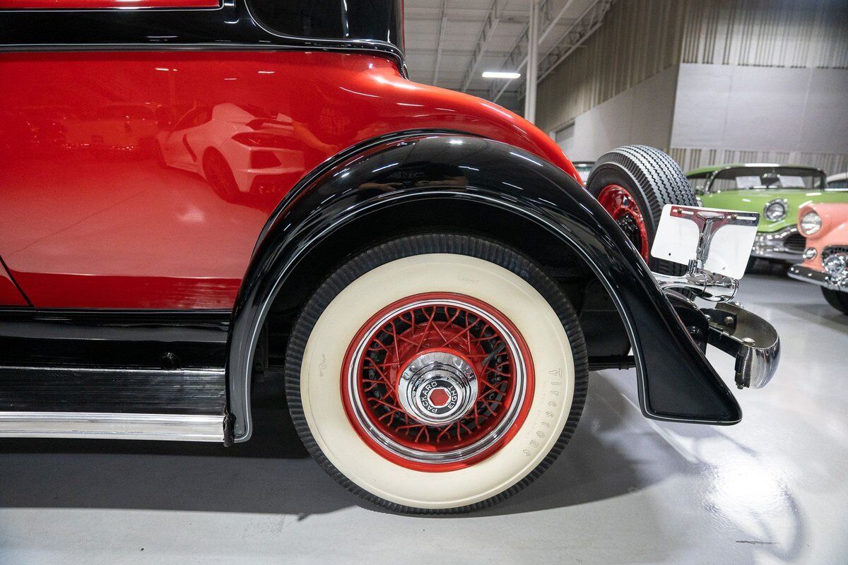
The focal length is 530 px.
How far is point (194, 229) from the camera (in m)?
1.344
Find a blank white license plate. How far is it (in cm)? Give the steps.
Location: (720, 245)
Opposite edges: (656, 234), (752, 245)
Apparent size = sqrt((752 - 656)^2 + (245 - 234)^2) = 97 px
Actual size: about 26.2 cm
Depth = focal length * actual size / apparent size = 530 * 26.2 / 97 = 143.2 cm
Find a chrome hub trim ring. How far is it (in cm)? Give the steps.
Location: (438, 455)
Opposite edges: (348, 400), (525, 382)
Apparent size = sqrt((525 - 348)^2 + (400 - 382)^2) = 178 px
Actual size: about 43.9 cm
Depth = focal length * actual size / apparent size = 530 * 43.9 / 178 = 130.7 cm
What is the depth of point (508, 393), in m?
1.349
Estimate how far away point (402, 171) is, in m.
1.183
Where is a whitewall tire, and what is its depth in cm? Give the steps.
Location: (436, 373)
Opposite edges: (288, 391), (584, 356)
Apparent size = sqrt((584 - 288)^2 + (391 - 356)^2) = 298 px
Actual size: about 72.4 cm
Depth = focal length * actual size / apparent size = 530 * 72.4 / 298 = 128.8 cm
